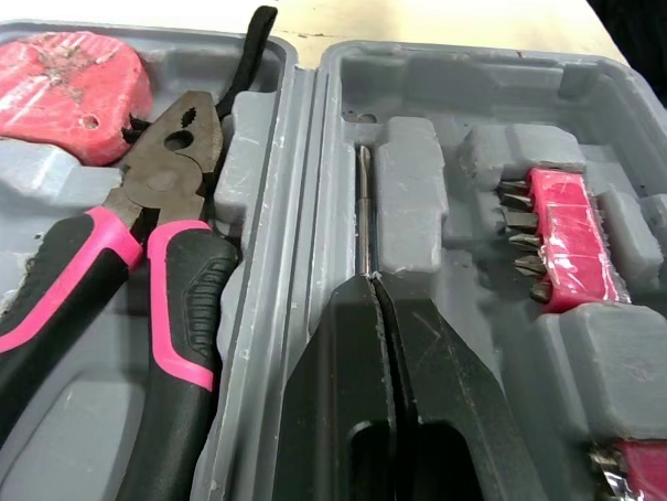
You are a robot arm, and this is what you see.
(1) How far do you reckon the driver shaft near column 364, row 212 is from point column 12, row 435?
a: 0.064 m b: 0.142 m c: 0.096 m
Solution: c
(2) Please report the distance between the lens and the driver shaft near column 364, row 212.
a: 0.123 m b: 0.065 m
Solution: a
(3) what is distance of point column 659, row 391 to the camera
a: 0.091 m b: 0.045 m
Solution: a
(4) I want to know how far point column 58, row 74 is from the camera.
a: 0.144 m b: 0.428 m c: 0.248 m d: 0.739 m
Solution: a
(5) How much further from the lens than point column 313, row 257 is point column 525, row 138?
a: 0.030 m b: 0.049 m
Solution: a
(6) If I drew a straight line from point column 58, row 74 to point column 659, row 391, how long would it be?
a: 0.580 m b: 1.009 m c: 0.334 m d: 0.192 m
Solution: d
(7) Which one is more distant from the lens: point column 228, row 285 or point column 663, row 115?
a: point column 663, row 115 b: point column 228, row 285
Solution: a
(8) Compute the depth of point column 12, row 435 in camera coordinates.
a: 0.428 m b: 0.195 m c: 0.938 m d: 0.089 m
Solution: d
